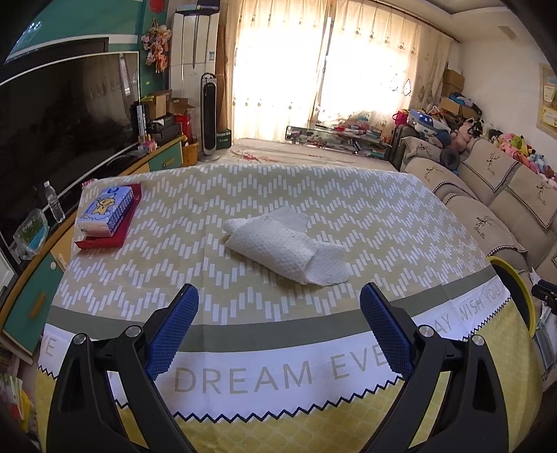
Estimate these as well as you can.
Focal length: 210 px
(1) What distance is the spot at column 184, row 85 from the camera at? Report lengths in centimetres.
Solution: 182 cm.
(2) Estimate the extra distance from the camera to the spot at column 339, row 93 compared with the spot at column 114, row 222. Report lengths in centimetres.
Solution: 204 cm.
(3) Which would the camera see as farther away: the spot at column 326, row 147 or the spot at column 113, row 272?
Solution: The spot at column 326, row 147.
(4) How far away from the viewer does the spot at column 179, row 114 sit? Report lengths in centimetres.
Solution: 183 cm.
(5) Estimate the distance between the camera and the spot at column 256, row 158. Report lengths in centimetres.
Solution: 189 cm.
